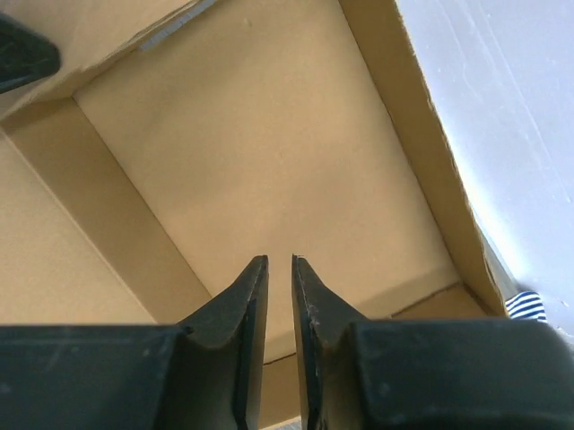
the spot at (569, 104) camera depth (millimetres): 322
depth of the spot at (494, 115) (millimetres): 373
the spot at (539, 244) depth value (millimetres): 467
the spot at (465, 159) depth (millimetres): 438
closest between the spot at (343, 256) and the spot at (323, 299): spot at (323, 299)
